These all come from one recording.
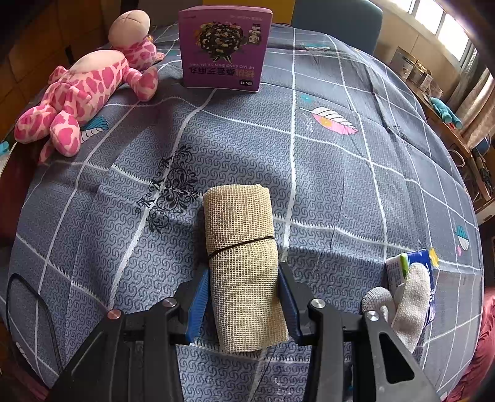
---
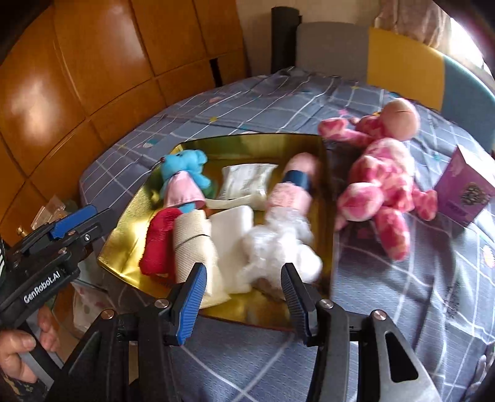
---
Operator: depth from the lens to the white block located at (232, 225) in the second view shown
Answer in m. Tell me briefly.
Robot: I'd estimate 0.207 m.
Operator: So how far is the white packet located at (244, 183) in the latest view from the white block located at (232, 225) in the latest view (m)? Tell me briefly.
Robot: I get 0.074 m.
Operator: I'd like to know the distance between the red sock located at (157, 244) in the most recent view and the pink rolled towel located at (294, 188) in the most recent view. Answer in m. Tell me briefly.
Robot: Somewhere around 0.175 m.
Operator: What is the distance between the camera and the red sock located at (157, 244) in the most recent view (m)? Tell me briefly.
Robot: 0.209 m from the camera.
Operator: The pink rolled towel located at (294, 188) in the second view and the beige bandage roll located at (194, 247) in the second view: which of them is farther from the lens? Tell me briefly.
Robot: The more distant is the pink rolled towel.
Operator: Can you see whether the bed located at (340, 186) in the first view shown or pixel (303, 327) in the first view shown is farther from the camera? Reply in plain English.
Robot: Farther: the bed located at (340, 186) in the first view shown
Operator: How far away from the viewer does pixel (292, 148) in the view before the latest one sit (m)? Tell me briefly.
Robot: It's 0.176 m away.
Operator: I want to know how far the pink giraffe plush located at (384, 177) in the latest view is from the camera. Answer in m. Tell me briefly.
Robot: Maybe 0.168 m.
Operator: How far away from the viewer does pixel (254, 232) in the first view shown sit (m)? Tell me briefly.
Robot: The depth is 0.110 m.
